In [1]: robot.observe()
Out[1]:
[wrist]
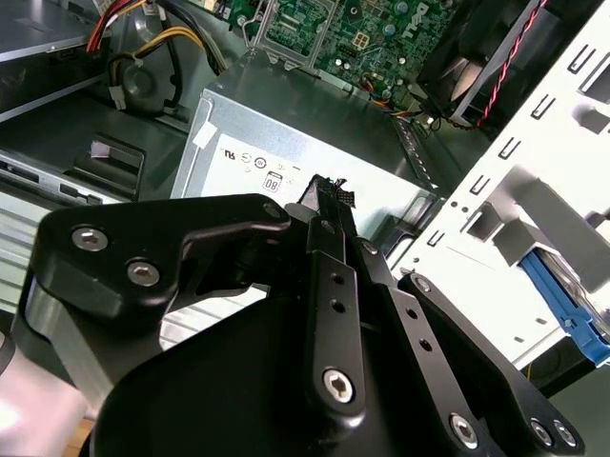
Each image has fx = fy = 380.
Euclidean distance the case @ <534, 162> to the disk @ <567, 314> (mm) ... 142
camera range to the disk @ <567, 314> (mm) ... 304
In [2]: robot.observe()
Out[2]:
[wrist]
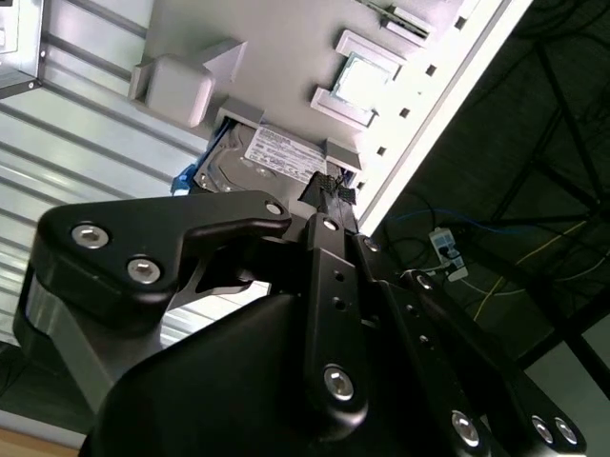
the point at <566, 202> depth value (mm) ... 1213
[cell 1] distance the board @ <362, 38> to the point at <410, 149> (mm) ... 96
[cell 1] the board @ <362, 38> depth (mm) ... 284
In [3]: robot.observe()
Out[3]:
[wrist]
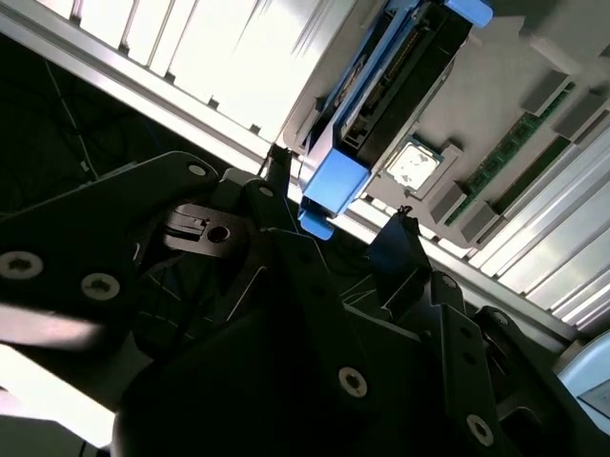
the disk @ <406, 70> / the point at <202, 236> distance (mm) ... 105
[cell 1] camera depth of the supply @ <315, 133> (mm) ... 204
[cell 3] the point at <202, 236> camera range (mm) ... 100
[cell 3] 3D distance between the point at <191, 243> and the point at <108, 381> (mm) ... 44
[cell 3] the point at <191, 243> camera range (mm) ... 99
